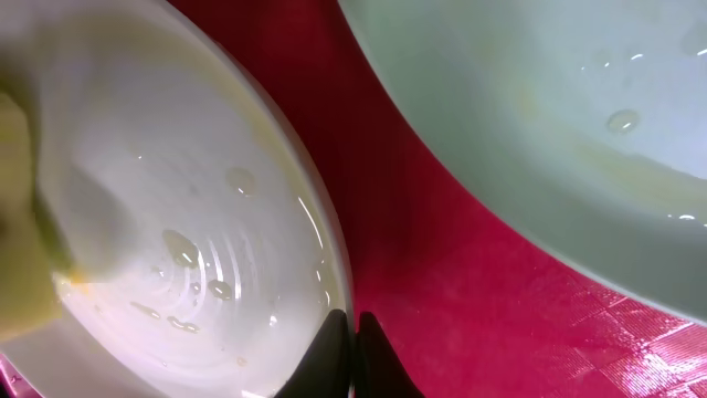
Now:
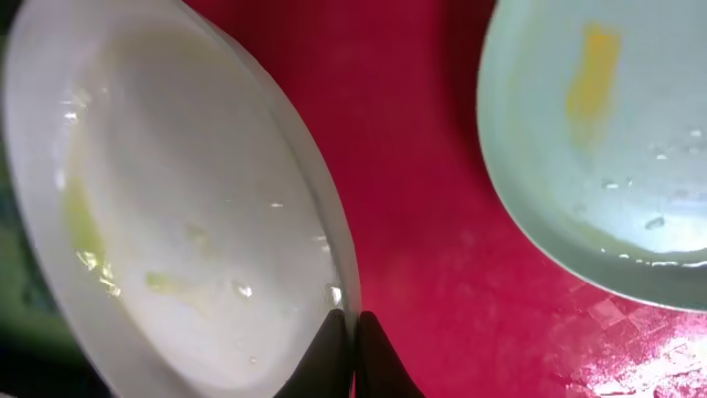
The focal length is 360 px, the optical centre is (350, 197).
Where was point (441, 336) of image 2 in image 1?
hidden
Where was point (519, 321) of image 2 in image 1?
[508, 361]
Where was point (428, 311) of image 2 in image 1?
hidden
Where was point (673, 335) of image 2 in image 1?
out of view
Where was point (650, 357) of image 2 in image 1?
out of view
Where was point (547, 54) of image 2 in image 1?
out of view
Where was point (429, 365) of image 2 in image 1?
out of view
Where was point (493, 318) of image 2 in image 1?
[459, 356]
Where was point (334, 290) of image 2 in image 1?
moved
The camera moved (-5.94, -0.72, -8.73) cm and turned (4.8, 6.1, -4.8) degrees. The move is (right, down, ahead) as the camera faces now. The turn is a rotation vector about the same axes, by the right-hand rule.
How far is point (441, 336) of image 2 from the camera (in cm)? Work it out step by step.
In image 1: hidden, so can't triangulate
Estimated depth: about 20.0 cm
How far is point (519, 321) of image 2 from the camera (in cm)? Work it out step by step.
In image 1: (508, 361)
Lens distortion: small
With the camera's turn undone = (508, 361) rotated by (-4.8, -6.1, 4.8) degrees = (455, 403)
Disparity in y = 403 - 321 = 82 px
Pixels from centre = 403 - 197 = 206 px
Depth = (focal length * move down - pixels from centre * move ahead) / disparity = (360 * (-0.72) - 206 * (-8.73)) / 82 = (-259.2 - (-1798.38)) / 82 = 1539.18 / 82 = 18.8 cm
